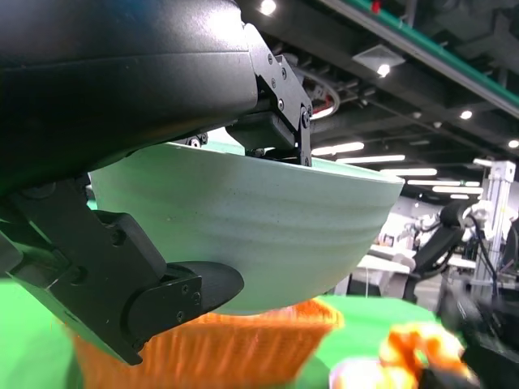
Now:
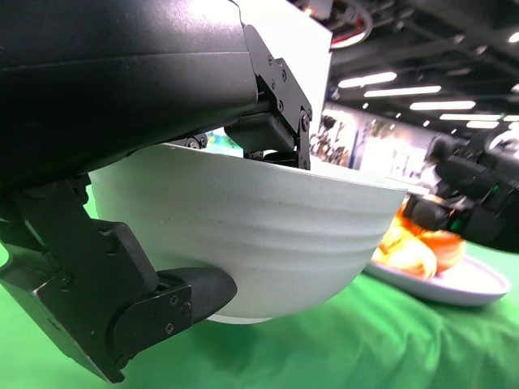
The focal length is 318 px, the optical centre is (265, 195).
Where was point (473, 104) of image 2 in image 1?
[435, 171]
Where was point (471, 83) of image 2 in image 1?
[432, 153]
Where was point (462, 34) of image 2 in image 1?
[419, 111]
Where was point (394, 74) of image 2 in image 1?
[362, 144]
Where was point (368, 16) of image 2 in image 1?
[335, 93]
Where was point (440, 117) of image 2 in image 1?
[407, 183]
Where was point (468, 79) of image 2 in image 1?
[429, 149]
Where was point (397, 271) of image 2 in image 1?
out of view
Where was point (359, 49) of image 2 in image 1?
[329, 121]
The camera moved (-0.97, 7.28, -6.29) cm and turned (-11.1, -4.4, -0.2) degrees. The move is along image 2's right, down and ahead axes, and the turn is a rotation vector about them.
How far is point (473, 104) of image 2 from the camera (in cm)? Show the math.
Same point in image 1: (435, 171)
Lens distortion: small
Without the rotation = (435, 171) rotated by (11.1, 4.4, 0.2) degrees = (475, 105)
Shift in x = 475 - 473 = 2 px, too small to triangulate
Depth by eye ≈ 563.0 cm
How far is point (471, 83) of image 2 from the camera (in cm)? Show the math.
Same point in image 1: (432, 153)
Lens distortion: small
Without the rotation = (432, 153) rotated by (11.1, 4.4, 0.2) degrees = (474, 85)
Shift in x = 474 - 471 = 3 px, too small to triangulate
Depth by eye ≈ 555.7 cm
